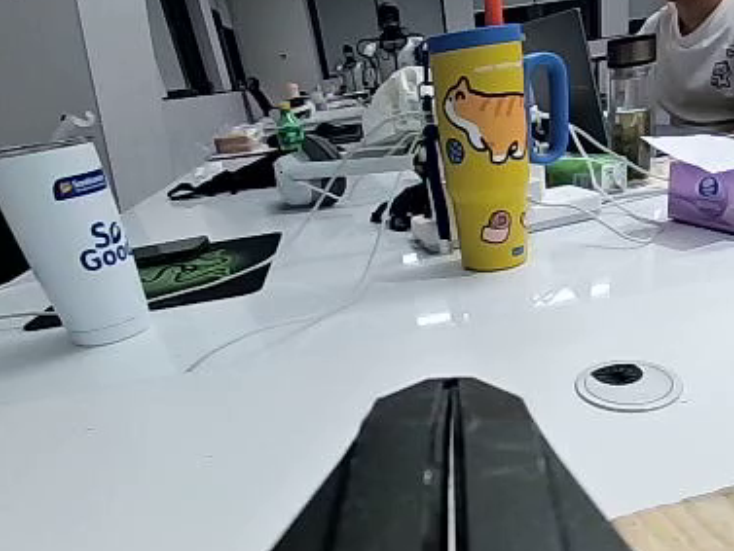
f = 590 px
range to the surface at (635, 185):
78.3 cm
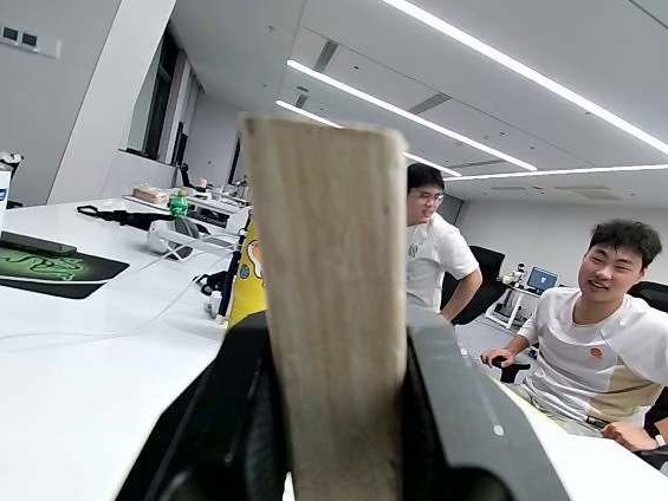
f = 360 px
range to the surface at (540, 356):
131.3 cm
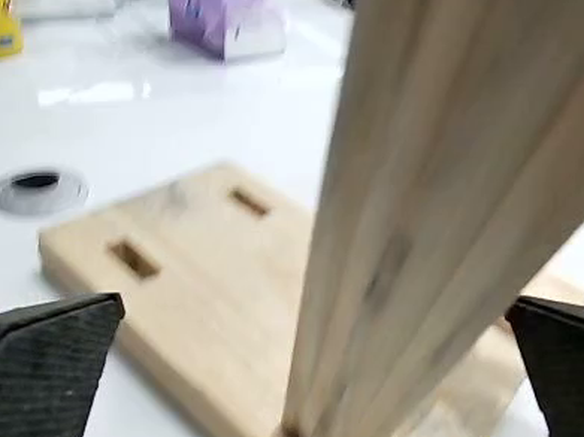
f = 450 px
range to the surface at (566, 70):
5.4 cm
